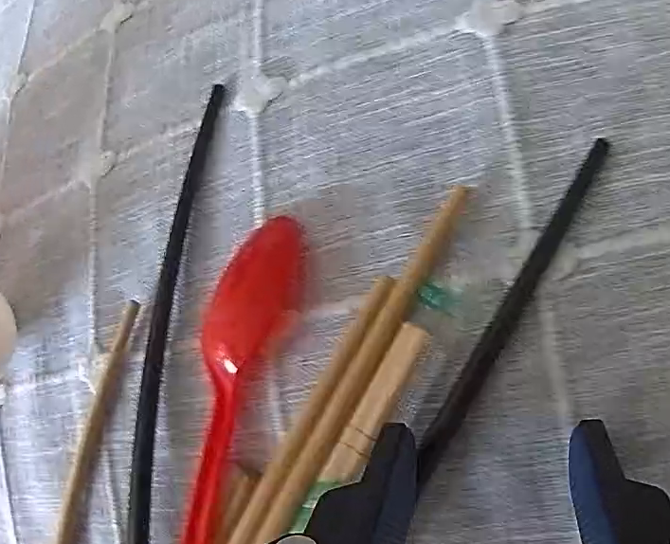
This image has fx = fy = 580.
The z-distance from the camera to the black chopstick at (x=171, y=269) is 17.0 cm.
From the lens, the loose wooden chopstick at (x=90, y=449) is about 17.8 cm away.
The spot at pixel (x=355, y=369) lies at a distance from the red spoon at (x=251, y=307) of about 3.2 cm.
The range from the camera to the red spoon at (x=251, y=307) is 14.9 cm.
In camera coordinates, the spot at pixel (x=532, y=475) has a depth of 11.7 cm.
